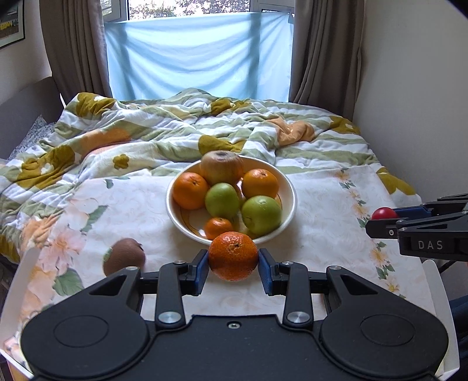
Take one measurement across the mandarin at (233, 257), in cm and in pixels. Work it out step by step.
Real span ≈ 3.3 cm
Edge pixels: (233, 231), (233, 281)
Span in the image = 281 - 231 = 50 px
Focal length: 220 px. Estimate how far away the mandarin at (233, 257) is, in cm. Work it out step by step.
Distance = focal length · real span / span in the image = 220 · 3.3 / 50 = 14.5 cm
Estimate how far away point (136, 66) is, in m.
1.198
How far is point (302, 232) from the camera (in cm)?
31.3
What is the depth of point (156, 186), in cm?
38.2
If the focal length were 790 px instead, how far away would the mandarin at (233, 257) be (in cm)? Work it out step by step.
Distance = focal length · real span / span in the image = 790 · 3.3 / 50 = 52.1 cm
